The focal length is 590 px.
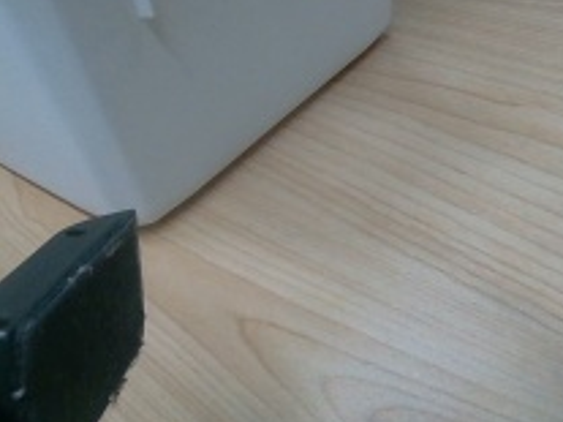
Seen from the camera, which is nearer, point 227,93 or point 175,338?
point 175,338

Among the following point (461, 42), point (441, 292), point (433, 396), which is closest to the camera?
point (433, 396)

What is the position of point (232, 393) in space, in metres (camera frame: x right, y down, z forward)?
(-0.012, 0.046, 0.149)

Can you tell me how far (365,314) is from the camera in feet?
0.52

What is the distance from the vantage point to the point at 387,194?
0.19 m

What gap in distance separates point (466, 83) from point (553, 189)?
2.67 inches

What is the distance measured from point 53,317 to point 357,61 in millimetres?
210

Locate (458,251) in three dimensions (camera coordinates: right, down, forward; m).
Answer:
(0.052, 0.012, 0.169)

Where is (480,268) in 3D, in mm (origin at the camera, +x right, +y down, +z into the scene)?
(56, 16, 164)

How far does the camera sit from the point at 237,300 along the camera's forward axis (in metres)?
0.17

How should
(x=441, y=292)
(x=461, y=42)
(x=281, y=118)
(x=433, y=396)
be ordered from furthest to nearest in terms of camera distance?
1. (x=461, y=42)
2. (x=281, y=118)
3. (x=441, y=292)
4. (x=433, y=396)

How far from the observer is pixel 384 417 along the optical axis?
13.7cm

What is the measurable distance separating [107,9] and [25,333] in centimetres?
10.9

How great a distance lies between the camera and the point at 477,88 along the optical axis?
0.23 m

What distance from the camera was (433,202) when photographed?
0.19 metres

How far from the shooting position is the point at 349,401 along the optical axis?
14.2 cm

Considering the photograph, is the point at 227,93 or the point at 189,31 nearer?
the point at 189,31

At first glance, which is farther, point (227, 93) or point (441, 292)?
point (227, 93)

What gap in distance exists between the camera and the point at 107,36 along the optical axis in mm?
156

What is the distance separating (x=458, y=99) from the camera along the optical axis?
8.81 inches

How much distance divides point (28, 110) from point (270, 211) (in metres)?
0.08
